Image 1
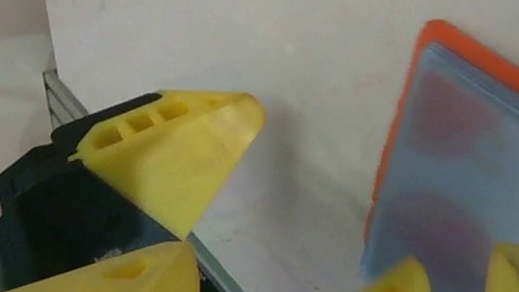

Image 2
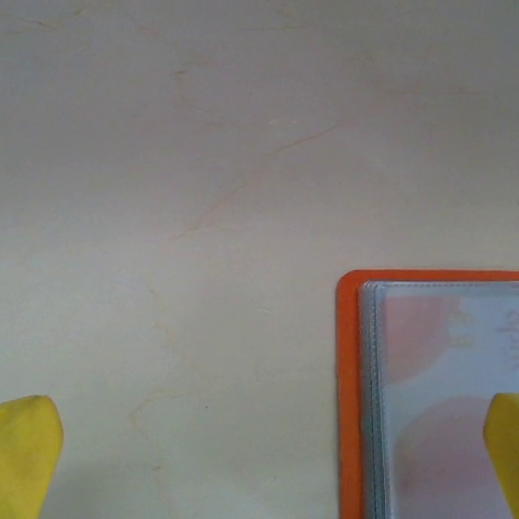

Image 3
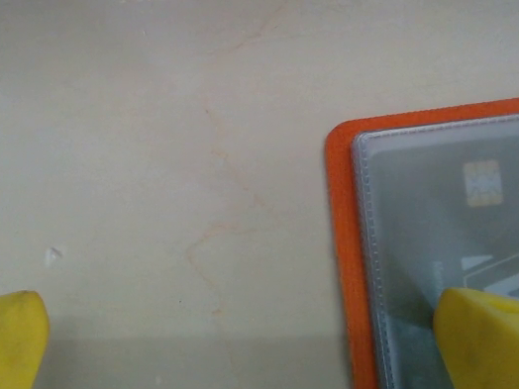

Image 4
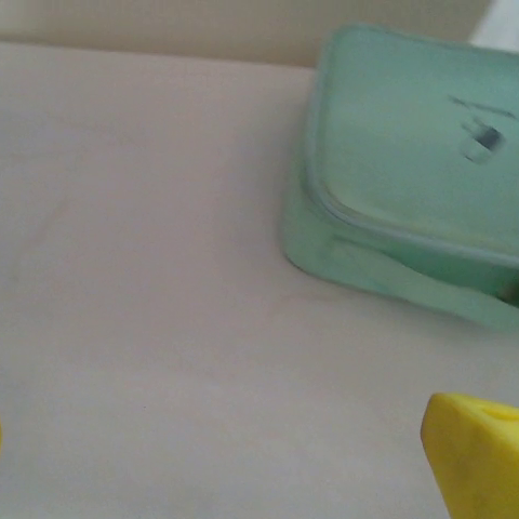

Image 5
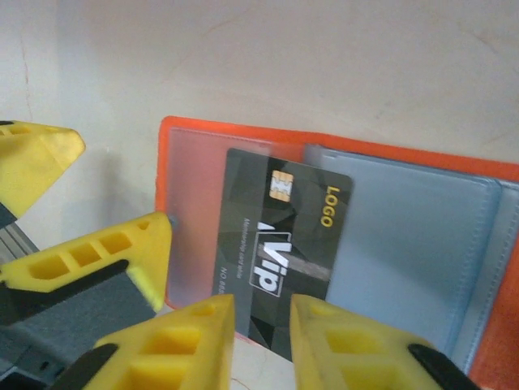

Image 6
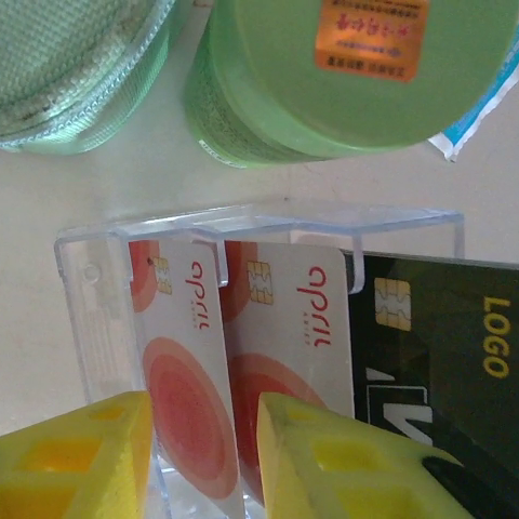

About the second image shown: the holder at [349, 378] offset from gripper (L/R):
right by 1.0 inches
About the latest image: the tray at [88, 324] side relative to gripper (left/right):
left
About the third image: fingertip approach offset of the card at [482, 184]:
0.7 inches
